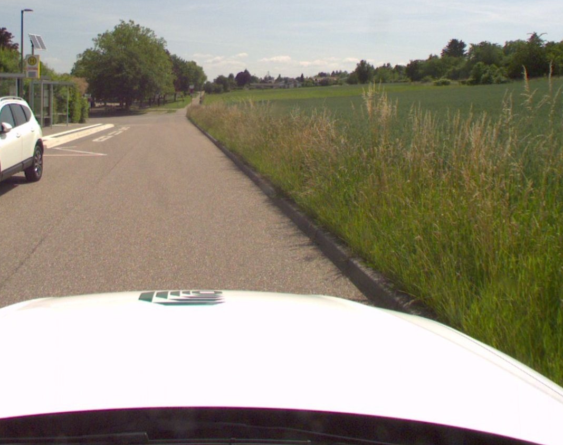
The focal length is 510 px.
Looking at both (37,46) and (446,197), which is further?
(37,46)

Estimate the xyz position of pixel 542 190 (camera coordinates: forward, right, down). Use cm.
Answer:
(380, 164, -24)

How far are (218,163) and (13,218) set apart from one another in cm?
653

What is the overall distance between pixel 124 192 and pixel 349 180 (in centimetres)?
397

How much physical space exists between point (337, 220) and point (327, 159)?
4.47 ft

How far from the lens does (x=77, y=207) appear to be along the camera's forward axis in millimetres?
7070

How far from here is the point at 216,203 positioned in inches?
303

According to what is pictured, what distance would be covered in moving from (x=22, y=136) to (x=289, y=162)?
4.63m

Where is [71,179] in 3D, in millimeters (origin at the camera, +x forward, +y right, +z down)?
(9624, -4139, -719)

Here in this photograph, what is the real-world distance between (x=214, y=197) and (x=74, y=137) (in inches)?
618

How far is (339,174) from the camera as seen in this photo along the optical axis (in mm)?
6258

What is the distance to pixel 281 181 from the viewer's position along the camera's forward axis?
7.81 meters

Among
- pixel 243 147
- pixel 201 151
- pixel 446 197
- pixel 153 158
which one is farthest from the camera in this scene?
pixel 201 151

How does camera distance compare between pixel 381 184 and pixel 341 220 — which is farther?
pixel 341 220

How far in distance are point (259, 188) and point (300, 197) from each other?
7.98ft

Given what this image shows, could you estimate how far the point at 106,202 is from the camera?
751cm

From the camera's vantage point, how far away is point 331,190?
230 inches

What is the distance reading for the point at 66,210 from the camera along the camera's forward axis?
272 inches

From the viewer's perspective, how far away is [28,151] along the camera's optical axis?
344 inches

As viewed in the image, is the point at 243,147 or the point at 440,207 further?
the point at 243,147

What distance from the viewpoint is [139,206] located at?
7277mm

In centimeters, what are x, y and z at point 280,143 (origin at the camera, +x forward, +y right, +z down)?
(877, -5, -128)

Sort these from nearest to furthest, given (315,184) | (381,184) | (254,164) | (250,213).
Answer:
(381,184) → (315,184) → (250,213) → (254,164)
